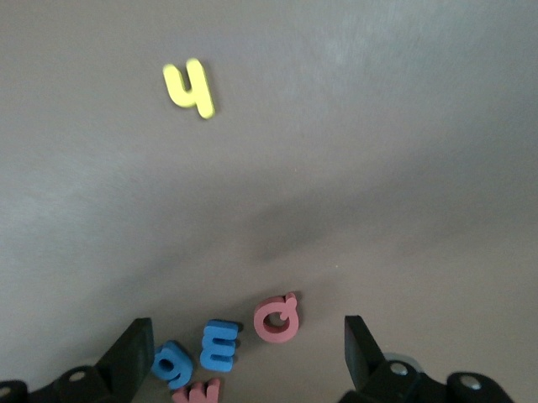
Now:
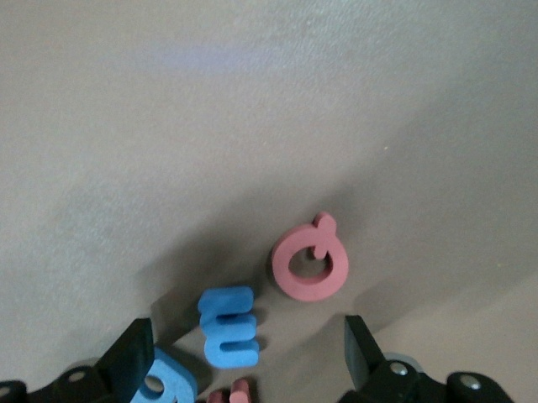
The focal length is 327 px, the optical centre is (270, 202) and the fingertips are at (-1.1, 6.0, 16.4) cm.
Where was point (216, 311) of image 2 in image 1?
[213, 335]
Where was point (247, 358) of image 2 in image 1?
[224, 366]
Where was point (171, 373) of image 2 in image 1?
[177, 358]
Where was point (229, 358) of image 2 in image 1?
[213, 364]
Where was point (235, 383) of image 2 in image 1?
[212, 380]
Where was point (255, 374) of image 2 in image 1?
[225, 377]
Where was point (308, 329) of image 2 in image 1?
[265, 358]
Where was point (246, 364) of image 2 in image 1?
[222, 370]
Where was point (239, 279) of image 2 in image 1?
[231, 319]
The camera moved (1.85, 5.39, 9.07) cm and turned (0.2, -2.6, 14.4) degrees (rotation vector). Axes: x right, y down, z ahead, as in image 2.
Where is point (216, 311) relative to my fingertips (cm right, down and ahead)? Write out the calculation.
Same point in image 1: (213, 335)
Lens distortion: small
Corrected for the turn = (213, 335) rotated by (-0.2, 2.6, -14.4) degrees = (263, 344)
Disparity in x = 263 - 216 = 47 px
Pixels from centre = 263 - 270 = -7 px
Depth = (focal length × move right - pixels from centre × move ahead) / disparity = (327 × 1.85 - (-7) × 9.07) / 47 = (604.95 - (-63.49)) / 47 = 668.44 / 47 = 14.2 cm
Right of the camera = (x - centre x) × depth / focal length = (216 - 270) × 14.2 / 327 = -2.3 cm
Down from the camera = (y - centre y) × depth / focal length = (311 - 202) × 14.2 / 327 = 4.7 cm
Offset = (right, down, depth) - fingertips = (-2.3, 4.7, 14.2) - (-1.1, 6.0, 16.4) = (-1.2, -1.3, -2.2) cm
Would closing now pinch that exact spot? maybe
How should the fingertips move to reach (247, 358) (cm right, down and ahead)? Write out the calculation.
Same point in image 1: (224, 366)
Lens distortion: small
Corrected for the turn = (224, 366) rotated by (-0.2, 2.6, -14.4) degrees = (281, 371)
Disparity in x = 281 - 247 = 34 px
Pixels from centre = 281 - 270 = 11 px
Depth = (focal length × move right - pixels from centre × move ahead) / disparity = (327 × 1.85 - 11 × 9.07) / 34 = (604.95 - 99.77) / 34 = 505.18 / 34 = 14.9 cm
Right of the camera = (x - centre x) × depth / focal length = (247 - 270) × 14.9 / 327 = -1.0 cm
Down from the camera = (y - centre y) × depth / focal length = (358 - 202) × 14.9 / 327 = 7.1 cm
Offset = (right, down, depth) - fingertips = (-1.0, 7.1, 14.9) - (-1.1, 6.0, 16.4) = (0.1, 1.1, -1.5) cm
Would closing now pinch that exact spot? maybe
